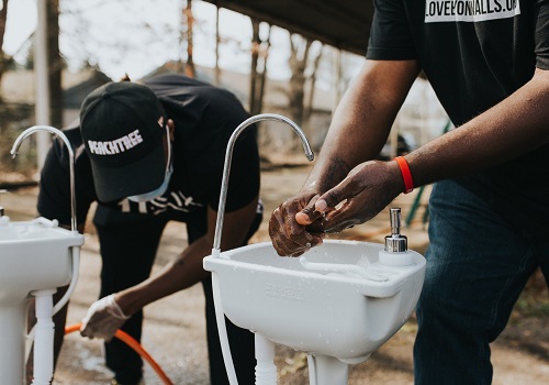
What distance is the sink basin at pixel (320, 295) from the camera at? (Unit: meters) No need to be exact.
Answer: 1.6 m.
Depth to the soap pump nozzle at pixel (395, 244), please. (Unit: meters) No need to be exact.
Answer: 1.7 m.
Is distance camera to the white latex glove smaller than 5.5 m? Answer yes or no.
Answer: Yes.
Depth to the black baseball cap, please. (Unit: meters) No need to be exact.
Answer: 2.2 m.
the red bracelet further than 1 m from cam
Answer yes or no.
Answer: Yes.
Tell me: the black t-shirt at pixel (190, 158) or the point at (262, 322), which is nearer the camera?
Answer: The point at (262, 322).
Depth of the point at (180, 139) from the viewer? (Unit: meters) No need to be exact.
Answer: 2.4 m.
